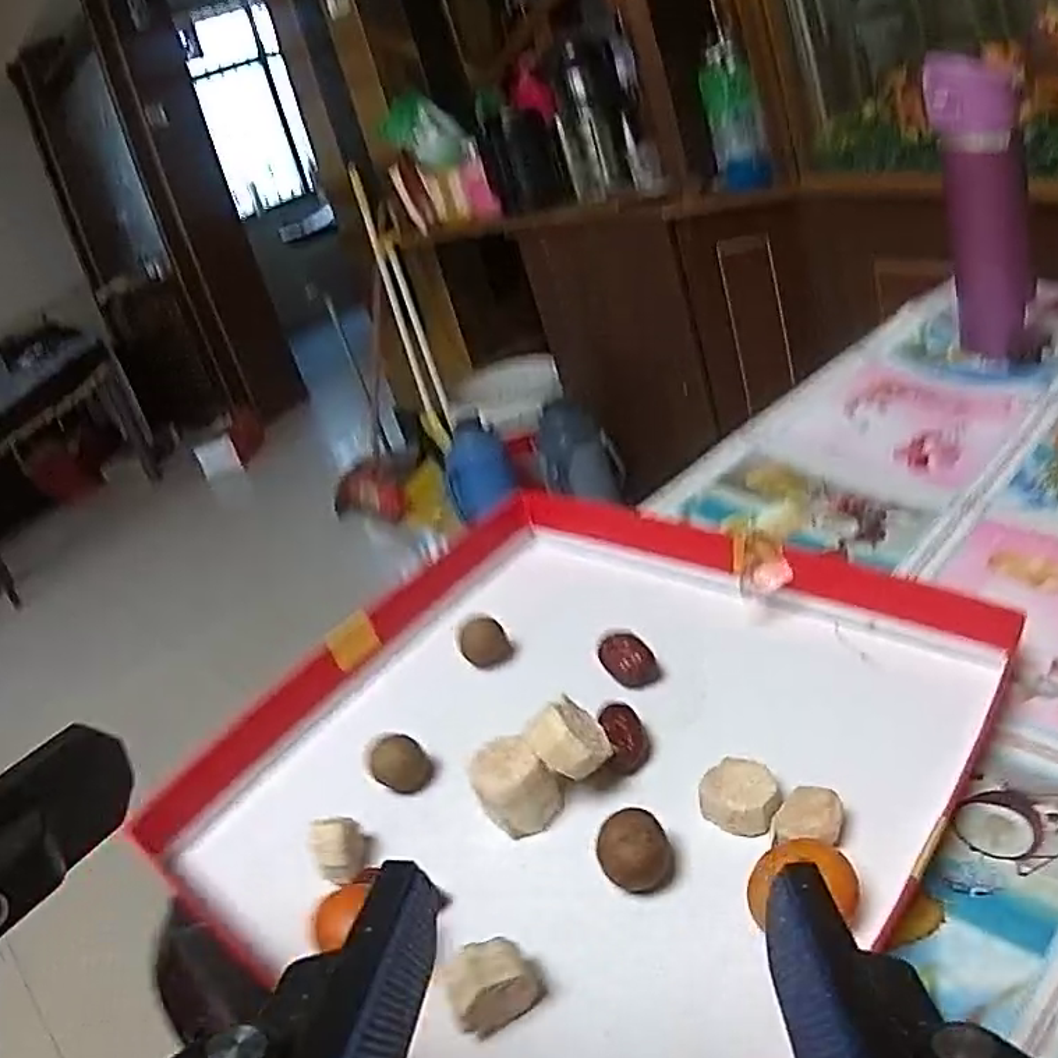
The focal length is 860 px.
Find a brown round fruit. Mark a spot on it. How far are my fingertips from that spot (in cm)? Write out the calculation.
Where the fingertips would meet: pixel (606, 895), depth ≈ 12.9 cm
Brown round fruit: pixel (636, 848), depth ≈ 25.3 cm
Ahead = object depth - fingertip depth = 25.3 - 12.9 = 12.4 cm
Right of the fingertips ≈ 1.0 cm
Down from the fingertips ≈ 2.0 cm
Distance = √(ahead² + right² + down²) = √(12.4² + 1.0² + 2.0²) = 12.6 cm
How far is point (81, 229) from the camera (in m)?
3.539
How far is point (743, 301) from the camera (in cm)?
147.1
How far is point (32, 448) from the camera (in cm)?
324.0
